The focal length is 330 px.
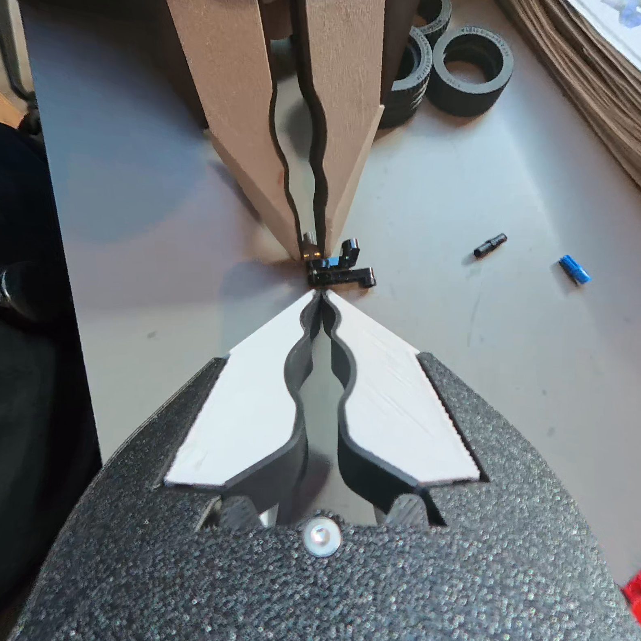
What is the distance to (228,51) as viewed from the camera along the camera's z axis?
0.329ft

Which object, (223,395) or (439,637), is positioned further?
(223,395)

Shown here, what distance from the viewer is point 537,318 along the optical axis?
0.505 feet

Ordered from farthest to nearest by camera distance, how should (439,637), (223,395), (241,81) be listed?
(241,81) > (223,395) > (439,637)

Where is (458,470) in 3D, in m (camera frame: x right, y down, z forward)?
(0.028, 0.030, 0.065)

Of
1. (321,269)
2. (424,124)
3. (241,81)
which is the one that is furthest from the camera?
(424,124)

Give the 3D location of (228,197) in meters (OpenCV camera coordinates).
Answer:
(-0.046, -0.062, 0.166)

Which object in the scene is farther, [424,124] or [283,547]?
[424,124]

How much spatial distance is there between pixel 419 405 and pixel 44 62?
10.13 inches

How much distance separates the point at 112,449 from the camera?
0.14m

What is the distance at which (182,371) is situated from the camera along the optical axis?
0.485 feet

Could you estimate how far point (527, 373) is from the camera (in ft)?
0.49

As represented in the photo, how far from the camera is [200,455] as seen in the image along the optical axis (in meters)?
0.07

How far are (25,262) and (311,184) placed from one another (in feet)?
0.44

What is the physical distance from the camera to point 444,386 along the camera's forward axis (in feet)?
0.28

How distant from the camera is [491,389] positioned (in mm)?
147

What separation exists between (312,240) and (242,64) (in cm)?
7.1

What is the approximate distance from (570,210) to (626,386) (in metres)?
0.09

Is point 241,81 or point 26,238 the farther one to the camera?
point 26,238

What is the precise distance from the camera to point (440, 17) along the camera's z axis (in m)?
0.17

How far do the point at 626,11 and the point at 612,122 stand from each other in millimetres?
51

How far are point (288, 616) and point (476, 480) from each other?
41mm

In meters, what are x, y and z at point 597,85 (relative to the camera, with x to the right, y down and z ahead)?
(0.140, -0.118, 0.166)
